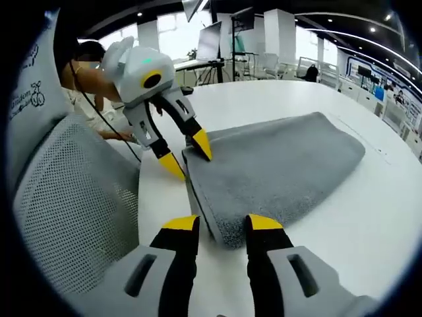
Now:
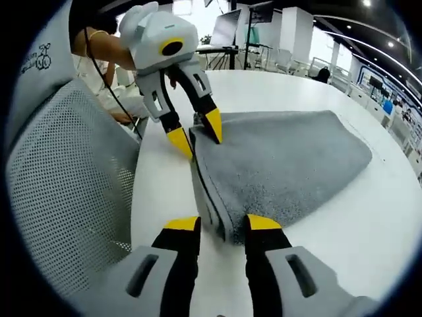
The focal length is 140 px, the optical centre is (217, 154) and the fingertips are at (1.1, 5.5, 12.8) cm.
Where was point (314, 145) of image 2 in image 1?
[303, 150]
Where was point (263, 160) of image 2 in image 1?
[253, 171]
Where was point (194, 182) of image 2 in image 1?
[190, 200]
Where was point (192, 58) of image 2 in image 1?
[172, 85]
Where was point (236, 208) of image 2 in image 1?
[230, 219]
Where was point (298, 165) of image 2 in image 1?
[288, 172]
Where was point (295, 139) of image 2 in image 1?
[285, 147]
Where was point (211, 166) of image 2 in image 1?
[204, 184]
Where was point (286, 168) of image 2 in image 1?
[277, 177]
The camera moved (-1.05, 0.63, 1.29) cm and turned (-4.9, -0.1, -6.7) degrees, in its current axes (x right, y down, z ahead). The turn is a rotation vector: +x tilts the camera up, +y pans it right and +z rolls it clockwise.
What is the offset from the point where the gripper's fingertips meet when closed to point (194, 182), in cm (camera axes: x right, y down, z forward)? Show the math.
Same point in image 1: (190, 200)
Lens distortion: small
With the camera's turn undone = (190, 200) rotated by (4.9, 0.1, 6.7) degrees = (186, 184)
Shift in x = 186 - 194 = -8 px, too small to triangulate
Depth ≈ 16.0 cm
Right of the camera ≈ -2.8 cm
Down from the camera ≈ 3.3 cm
Offset = (right, down, depth) - fingertips = (-2.8, 3.3, 16.0) - (1.1, 5.5, 12.8) = (-3.9, -2.2, 3.2) cm
If I closed now, would that point be between the fingertips? no
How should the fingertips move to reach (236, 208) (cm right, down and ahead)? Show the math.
Same point in image 1: (230, 219)
Lens distortion: too large to triangulate
Depth ≈ 12.9 cm
Right of the camera ≈ 1.9 cm
Down from the camera ≈ 5.3 cm
Offset = (right, down, depth) - fingertips = (1.9, 5.3, 12.9) - (1.1, 5.5, 12.8) = (0.8, -0.2, 0.1) cm
If I closed now, would that point be between the fingertips? yes
